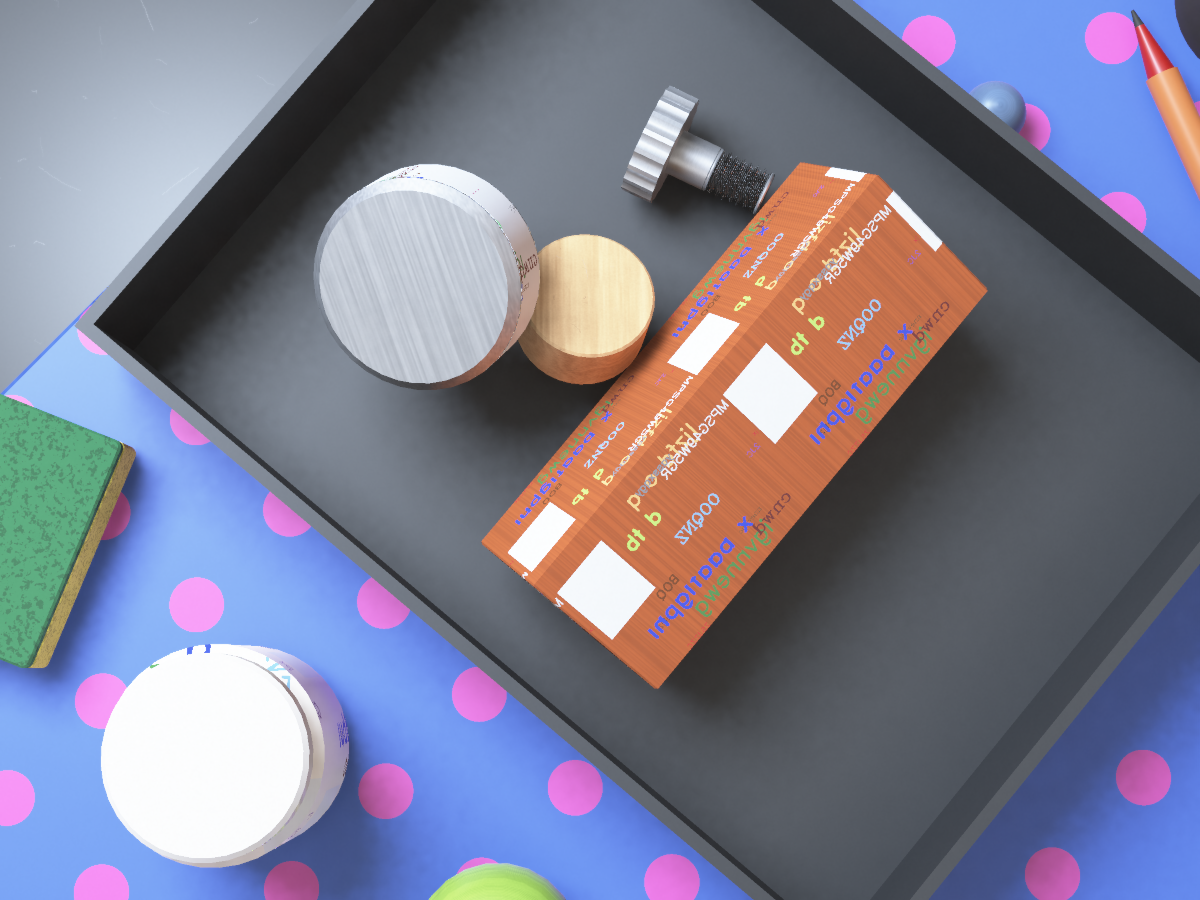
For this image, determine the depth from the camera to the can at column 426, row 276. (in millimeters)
821
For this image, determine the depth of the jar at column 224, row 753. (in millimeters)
797
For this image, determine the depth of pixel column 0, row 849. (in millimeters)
897
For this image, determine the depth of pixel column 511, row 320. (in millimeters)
821
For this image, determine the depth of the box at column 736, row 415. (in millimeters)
826
